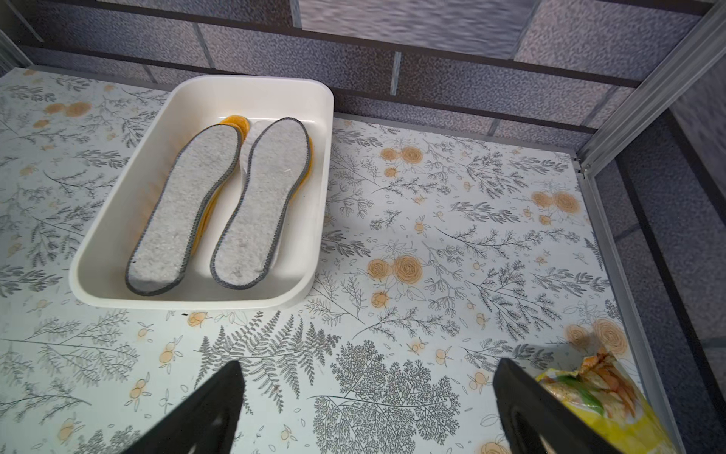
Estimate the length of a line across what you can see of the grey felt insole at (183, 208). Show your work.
Actual size ~ 6.2 cm
Opposite edges: (159, 197), (200, 217)
Size in the image = sqrt((200 - 159)**2 + (217 - 197)**2) = 46 px
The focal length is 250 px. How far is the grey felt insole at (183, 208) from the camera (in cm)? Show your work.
Depth = focal length * actual size / size in the image = 250 * 6.2 / 46 = 33.7 cm
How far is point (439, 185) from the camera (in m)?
0.421
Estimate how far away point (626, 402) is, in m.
0.237
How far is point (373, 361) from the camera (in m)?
0.288
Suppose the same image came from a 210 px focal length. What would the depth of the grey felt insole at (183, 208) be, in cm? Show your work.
Depth = focal length * actual size / size in the image = 210 * 6.2 / 46 = 28.3 cm
